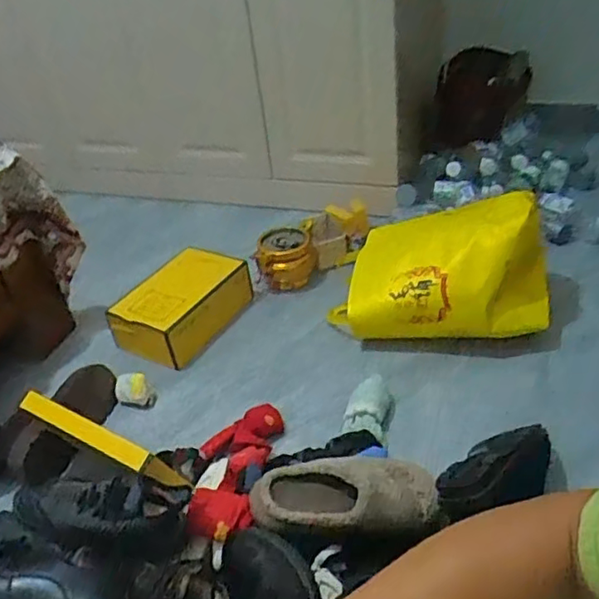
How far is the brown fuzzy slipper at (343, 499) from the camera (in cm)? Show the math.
Edge pixels: (249, 493), (437, 495)
Real span parallel to the image plane ≈ 26.1 cm
Span in the image = sqrt((437 - 249)^2 + (495 - 493)^2) = 188 px
Focal length ≈ 600 px
Depth = focal length * real span / span in the image = 600 * 26.1 / 188 = 83.3 cm
